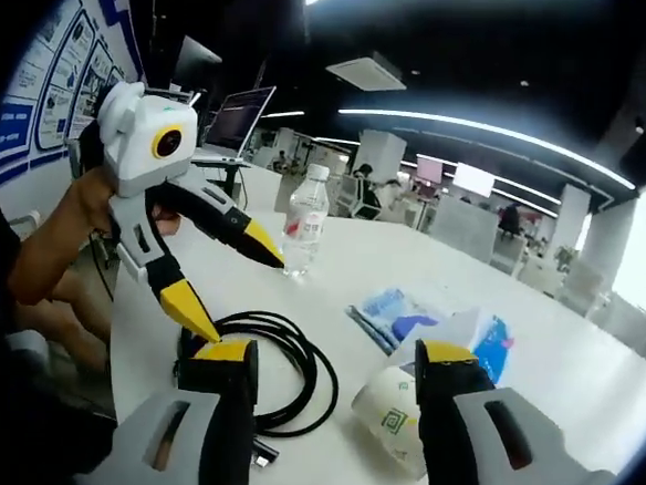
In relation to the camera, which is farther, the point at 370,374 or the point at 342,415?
the point at 370,374

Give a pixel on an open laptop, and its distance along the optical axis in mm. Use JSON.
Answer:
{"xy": [235, 117], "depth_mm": 671}

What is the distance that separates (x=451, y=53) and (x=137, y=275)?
131.87 inches

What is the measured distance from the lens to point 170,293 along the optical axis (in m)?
0.119

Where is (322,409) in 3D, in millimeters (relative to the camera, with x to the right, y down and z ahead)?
(-2, 139, 161)

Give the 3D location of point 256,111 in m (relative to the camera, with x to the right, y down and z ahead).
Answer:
(-0.204, -0.389, 0.604)

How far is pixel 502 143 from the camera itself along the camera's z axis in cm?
331.3

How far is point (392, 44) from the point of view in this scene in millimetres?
2134

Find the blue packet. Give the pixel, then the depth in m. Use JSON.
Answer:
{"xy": [394, 313], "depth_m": 0.319}

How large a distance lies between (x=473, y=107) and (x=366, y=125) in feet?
8.101

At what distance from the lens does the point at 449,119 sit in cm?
340.6

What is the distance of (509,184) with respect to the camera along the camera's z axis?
11.854 feet

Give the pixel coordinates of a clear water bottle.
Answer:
[303,231]

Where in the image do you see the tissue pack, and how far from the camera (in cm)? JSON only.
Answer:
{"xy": [468, 333], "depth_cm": 18.7}

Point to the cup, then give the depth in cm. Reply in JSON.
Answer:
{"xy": [399, 427], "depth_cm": 11.0}

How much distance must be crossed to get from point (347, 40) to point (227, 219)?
135.14 inches

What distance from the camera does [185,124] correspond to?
13.2cm

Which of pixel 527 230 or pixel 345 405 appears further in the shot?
pixel 527 230

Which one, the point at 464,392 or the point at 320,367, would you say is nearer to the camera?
the point at 464,392

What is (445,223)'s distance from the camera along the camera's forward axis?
145.7 centimetres

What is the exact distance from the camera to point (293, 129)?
202.60 inches

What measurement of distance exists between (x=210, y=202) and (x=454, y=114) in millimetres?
4593
